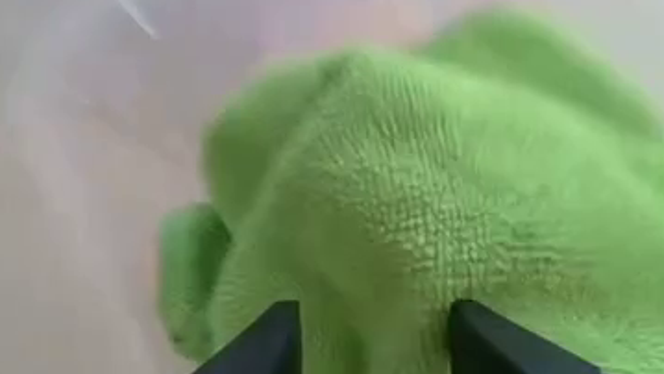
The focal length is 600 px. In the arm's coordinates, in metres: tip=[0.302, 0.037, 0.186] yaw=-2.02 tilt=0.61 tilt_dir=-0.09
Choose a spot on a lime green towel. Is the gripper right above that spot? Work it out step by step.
Lime green towel: pixel (463, 186)
Going straight down, the gripper lands at: (383, 325)
Offset right in the picture ≈ 0.016 m
Offset up in the picture ≈ 0.024 m
Picture right, in the arm's axes = (cos(yaw), sin(yaw)) = (cos(-2.02), sin(-2.02)) = (-0.434, -0.901)
Picture up, in the arm's axes = (-sin(yaw), cos(yaw)) = (0.901, -0.434)
Move = offset right * picture right + offset up * picture up = 0.016 * (-0.434, -0.901) + 0.024 * (0.901, -0.434) = (0.015, -0.025) m
New position = tip + move = (0.302, 0.037) + (0.015, -0.025) = (0.317, 0.012) m
Length of the move = sqrt(0.015^2 + (-0.025)^2) = 0.029 m
Lined up (within 0.02 m)? 0.029 >= 0.02, so no
